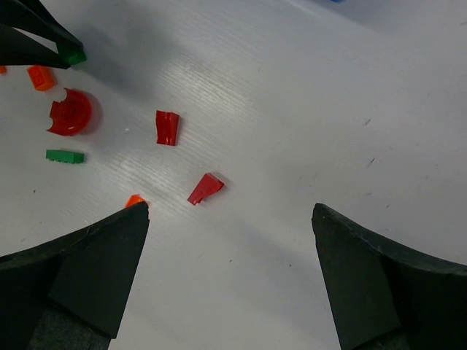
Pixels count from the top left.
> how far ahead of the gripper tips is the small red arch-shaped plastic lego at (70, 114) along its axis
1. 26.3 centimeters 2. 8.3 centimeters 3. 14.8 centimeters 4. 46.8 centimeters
3. 14.8 centimeters
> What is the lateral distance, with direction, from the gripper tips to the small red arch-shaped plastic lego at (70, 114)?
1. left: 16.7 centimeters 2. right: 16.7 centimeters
1. left: 16.7 centimeters
